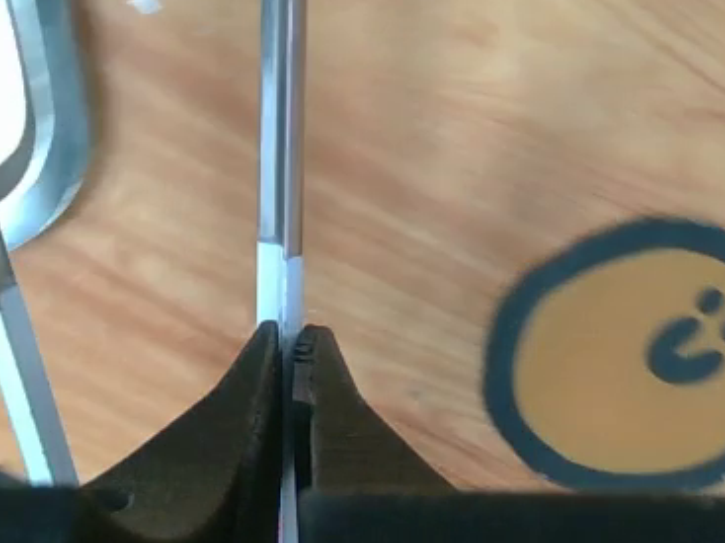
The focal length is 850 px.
[request] What's the range from the camera to point (x=698, y=72)? Give it in meters. Reply in plain English.
[reply] About 0.219 metres.
[request] Quick one: depth of point (x=220, y=32)? Give it in meters. Reply in plain English.
[reply] Roughly 0.214 metres from the viewpoint.
[request] What's the distance to point (x=56, y=399) from the camera position? Give it in meters. Reply in plain English.
[reply] Roughly 0.239 metres from the viewpoint.
[request] Distance of point (x=346, y=133) from the lens? Give it in meters. Reply in plain English.
[reply] I'd estimate 0.221 metres.
[request] Measure point (x=656, y=429) to point (x=698, y=72), straight line. Give it in meters. Reply in plain English.
[reply] Roughly 0.099 metres in a straight line.
